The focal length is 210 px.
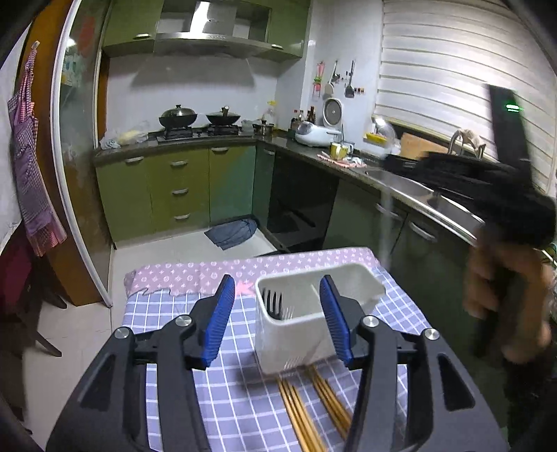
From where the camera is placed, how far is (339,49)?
1.319 meters

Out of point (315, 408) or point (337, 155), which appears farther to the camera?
point (337, 155)

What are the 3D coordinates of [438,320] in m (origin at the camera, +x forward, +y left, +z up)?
(0.659, -0.699, -0.398)

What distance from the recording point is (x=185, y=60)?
54.19 inches

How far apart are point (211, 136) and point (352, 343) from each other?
174.4 centimetres

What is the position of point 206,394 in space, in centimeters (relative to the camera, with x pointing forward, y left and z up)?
(22.3, 9.9, -23.5)

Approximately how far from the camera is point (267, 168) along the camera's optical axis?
5.286ft

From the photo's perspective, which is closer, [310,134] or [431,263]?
[431,263]

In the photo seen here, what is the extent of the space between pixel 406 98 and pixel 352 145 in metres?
0.581

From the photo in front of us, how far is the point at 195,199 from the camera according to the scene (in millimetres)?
1651

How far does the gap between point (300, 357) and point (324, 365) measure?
0.237 feet

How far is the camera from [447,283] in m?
0.625

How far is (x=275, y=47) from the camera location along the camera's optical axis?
1393 millimetres

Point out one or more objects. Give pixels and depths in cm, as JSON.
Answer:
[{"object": "white utensil caddy", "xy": [296, 333], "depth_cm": 19.8}, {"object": "black fork", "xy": [272, 301], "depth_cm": 23.8}, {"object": "bench", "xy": [167, 313], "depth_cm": 33.3}]

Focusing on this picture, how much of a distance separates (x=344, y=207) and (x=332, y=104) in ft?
3.271

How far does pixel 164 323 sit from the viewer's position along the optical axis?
312 millimetres

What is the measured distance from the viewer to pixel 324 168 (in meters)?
1.099

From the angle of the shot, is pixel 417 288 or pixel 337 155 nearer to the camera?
pixel 417 288
